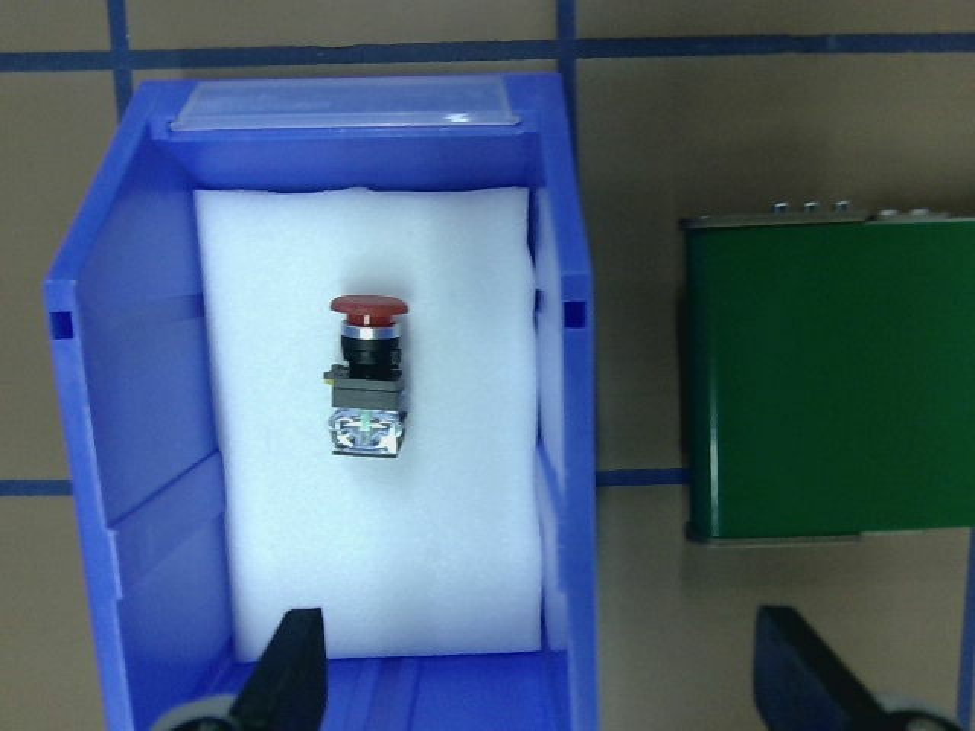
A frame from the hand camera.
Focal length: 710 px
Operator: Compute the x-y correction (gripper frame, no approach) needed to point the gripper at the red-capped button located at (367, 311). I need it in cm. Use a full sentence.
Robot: The lateral and vertical move bringing the gripper in line with the red-capped button located at (367, 311) is 7.2 centimetres left and 6.4 centimetres up.
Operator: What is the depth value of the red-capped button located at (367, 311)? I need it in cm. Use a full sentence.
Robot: The depth at the red-capped button located at (367, 311) is 33.3 centimetres.
